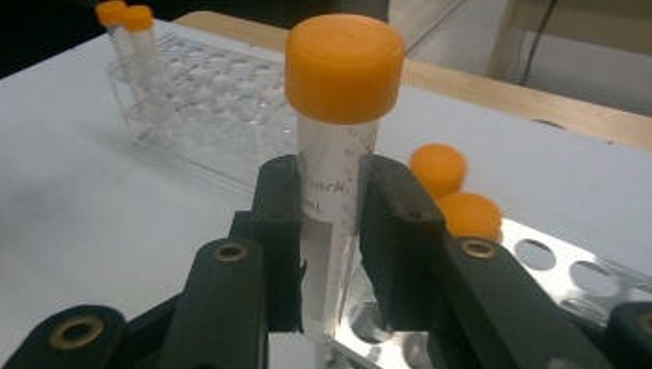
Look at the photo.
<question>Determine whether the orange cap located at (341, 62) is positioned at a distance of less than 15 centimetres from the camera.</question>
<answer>Yes.</answer>
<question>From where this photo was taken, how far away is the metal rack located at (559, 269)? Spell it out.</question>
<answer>Eighteen centimetres.</answer>
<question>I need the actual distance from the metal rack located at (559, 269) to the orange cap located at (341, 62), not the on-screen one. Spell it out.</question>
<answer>Seventeen centimetres.</answer>
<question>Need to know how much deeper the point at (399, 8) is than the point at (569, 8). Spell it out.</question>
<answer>One hundred twenty-four centimetres.</answer>
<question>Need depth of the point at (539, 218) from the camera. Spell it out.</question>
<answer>Thirty-one centimetres.</answer>
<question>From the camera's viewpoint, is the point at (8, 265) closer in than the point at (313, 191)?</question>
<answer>No.</answer>
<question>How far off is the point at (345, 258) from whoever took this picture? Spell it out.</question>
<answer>Ten centimetres.</answer>
